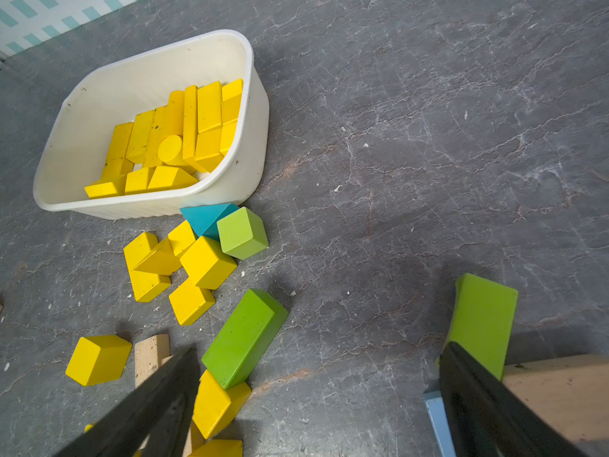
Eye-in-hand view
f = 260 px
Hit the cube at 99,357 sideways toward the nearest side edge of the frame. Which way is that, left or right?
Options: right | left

left

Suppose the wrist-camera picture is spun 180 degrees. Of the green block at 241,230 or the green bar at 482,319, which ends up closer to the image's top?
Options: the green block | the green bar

the green bar

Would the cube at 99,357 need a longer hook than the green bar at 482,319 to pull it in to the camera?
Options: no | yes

yes

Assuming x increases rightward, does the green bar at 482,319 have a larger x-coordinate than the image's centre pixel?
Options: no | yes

yes

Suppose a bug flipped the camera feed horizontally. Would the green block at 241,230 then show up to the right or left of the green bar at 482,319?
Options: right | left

right

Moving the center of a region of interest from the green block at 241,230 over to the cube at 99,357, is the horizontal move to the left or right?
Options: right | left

left

